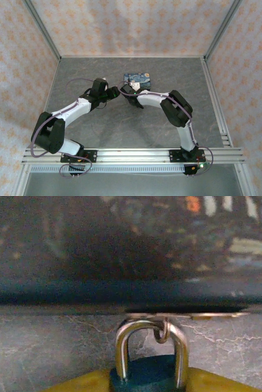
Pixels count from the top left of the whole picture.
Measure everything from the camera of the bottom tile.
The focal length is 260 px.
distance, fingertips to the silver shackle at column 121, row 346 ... 2.7 centimetres
